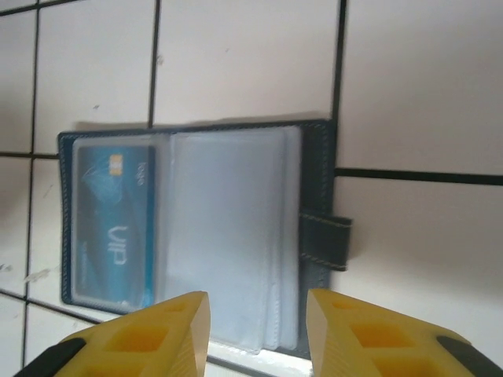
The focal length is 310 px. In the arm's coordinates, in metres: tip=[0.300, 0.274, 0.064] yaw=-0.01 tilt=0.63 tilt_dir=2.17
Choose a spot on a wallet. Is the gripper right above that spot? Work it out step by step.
Wallet: pixel (217, 210)
Spot straight below the gripper: (300, 272)
Offset right in the image ≈ -0.041 m
Offset up in the image ≈ 0.029 m
Image right, in the arm's axes = (cos(yaw), sin(yaw)) = (cos(-0.01), sin(-0.01)) = (1.000, -0.010)
Image up, in the arm's axes = (-sin(yaw), cos(yaw)) = (0.010, 1.000)
Move = offset right * image right + offset up * image up = -0.041 * (1.000, -0.010) + 0.029 * (0.010, 1.000) = (-0.041, 0.029) m
New position = tip + move = (0.300, 0.274) + (-0.041, 0.029) = (0.259, 0.303) m
Length of the move = sqrt((-0.041)^2 + 0.029^2) = 0.050 m
Lined up (within 0.02 m)? 0.050 >= 0.02, so no
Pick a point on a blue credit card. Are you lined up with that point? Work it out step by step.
Blue credit card: pixel (114, 188)
Spot straight below the gripper: (300, 272)
Offset right in the image ≈ -0.099 m
Offset up in the image ≈ 0.041 m
Image right, in the arm's axes = (cos(yaw), sin(yaw)) = (cos(-0.01), sin(-0.01)) = (1.000, -0.010)
Image up, in the arm's axes = (-sin(yaw), cos(yaw)) = (0.010, 1.000)
Move = offset right * image right + offset up * image up = -0.099 * (1.000, -0.010) + 0.041 * (0.010, 1.000) = (-0.099, 0.042) m
New position = tip + move = (0.300, 0.274) + (-0.099, 0.042) = (0.201, 0.316) m
Length of the move = sqrt((-0.099)^2 + 0.042^2) = 0.108 m
Lined up (within 0.02 m)? 0.108 >= 0.02, so no
